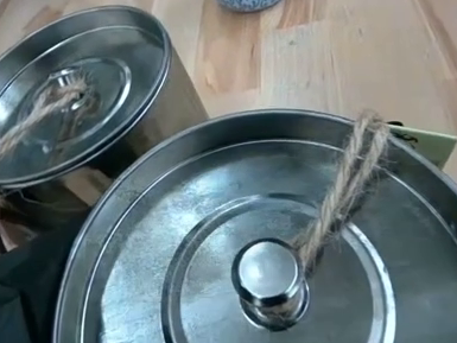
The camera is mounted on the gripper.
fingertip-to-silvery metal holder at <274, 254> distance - 3.7 centimetres.
